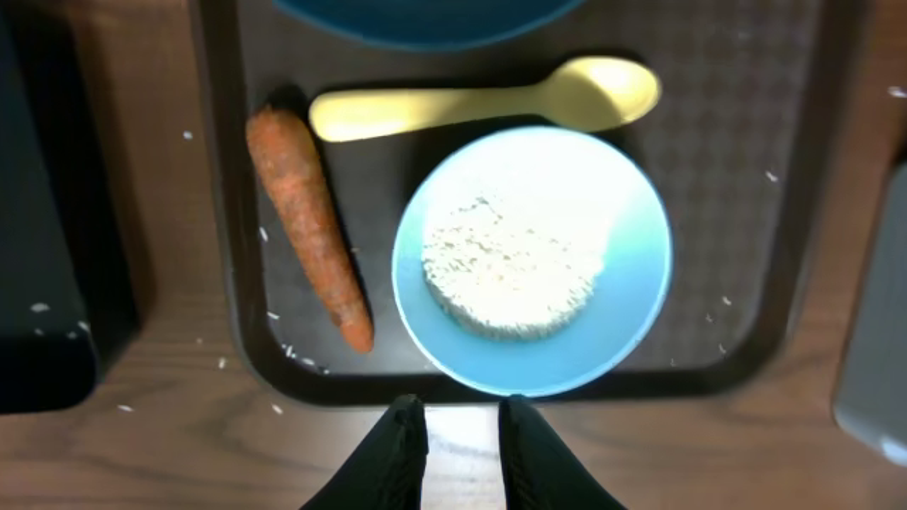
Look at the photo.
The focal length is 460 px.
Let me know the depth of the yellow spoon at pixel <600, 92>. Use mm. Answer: 212 millimeters.
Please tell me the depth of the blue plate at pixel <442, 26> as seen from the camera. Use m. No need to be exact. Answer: 0.18 meters.
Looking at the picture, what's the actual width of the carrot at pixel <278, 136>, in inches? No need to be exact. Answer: 1 inch.
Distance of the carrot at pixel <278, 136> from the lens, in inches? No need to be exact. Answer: 8 inches.
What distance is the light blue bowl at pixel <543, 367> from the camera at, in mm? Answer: 224 millimeters.
